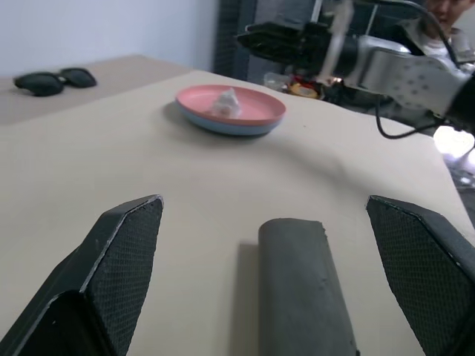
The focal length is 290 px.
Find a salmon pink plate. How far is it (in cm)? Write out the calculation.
Location: (261, 110)
Edge pixels: (176, 98), (284, 112)
Size in the image = √((284 − 176)² + (112 − 98)²) = 109 px
True size ≈ 18.9 cm
Distance = focal length × true size ÷ size in the image = 290 × 18.9 ÷ 109 = 50.3 cm
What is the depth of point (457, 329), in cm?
6.0
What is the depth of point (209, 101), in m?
0.551
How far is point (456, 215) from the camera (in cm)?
36.6
